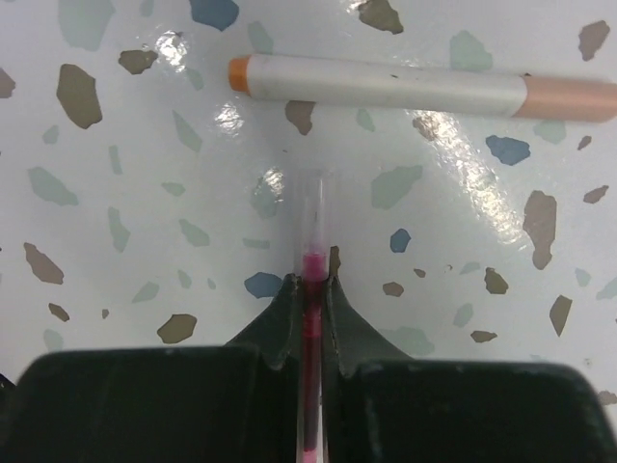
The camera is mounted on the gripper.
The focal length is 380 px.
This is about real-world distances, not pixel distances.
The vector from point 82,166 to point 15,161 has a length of 1.0 inches.
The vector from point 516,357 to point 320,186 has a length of 4.4 inches.
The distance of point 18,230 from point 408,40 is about 6.5 inches.
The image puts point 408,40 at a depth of 4.8 inches.
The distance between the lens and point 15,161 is 5.6 inches.
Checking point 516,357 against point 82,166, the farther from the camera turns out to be point 82,166.
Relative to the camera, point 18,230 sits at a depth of 6.0 inches.
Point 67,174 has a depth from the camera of 5.7 inches.
